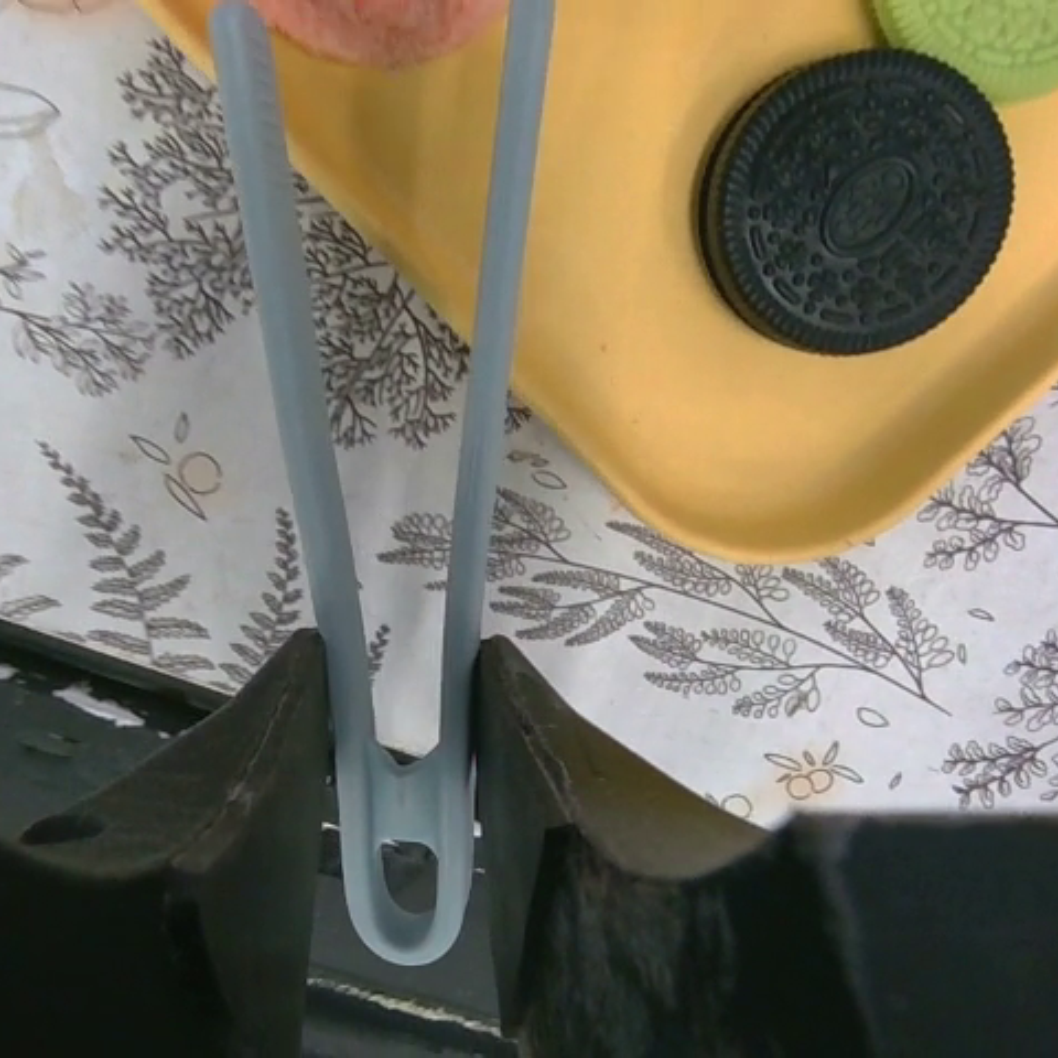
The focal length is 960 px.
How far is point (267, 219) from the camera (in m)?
0.137
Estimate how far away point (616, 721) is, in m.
0.180
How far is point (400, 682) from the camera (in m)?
0.178
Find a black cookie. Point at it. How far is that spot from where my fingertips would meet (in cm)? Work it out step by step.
Where the fingertips would meet: at (403, 657), depth ≈ 14.9 cm
Black cookie: at (854, 199), depth ≈ 14.4 cm
Ahead = object depth − fingertip depth = 14.4 − 14.9 = -0.5 cm
Right of the fingertips ≈ 6.9 cm
Down from the fingertips ≈ -7.0 cm
Straight-line distance = √(ahead² + right² + down²) = √((-0.5)² + 6.9² + (-7.0)²) = 9.8 cm
